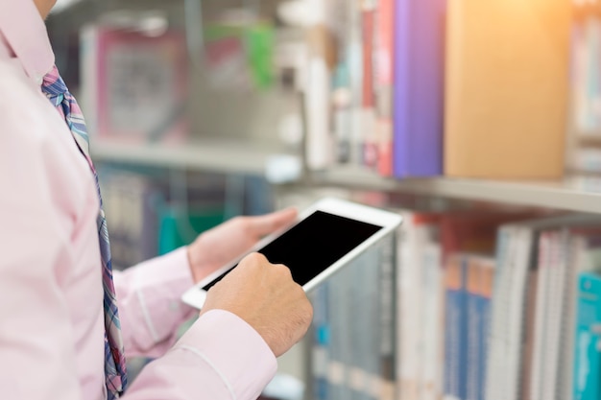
Operator: Now determine: the surface at column 410, row 59 or the striped tie, which is farther from the camera?
Robot: surface at column 410, row 59
Operator: closer one? the surface at column 18, row 150 / the surface at column 545, row 151
Robot: surface at column 18, row 150
Operator: Report the depth value at the surface at column 442, row 321. In feet, please. Digits only.
Robot: 4.6
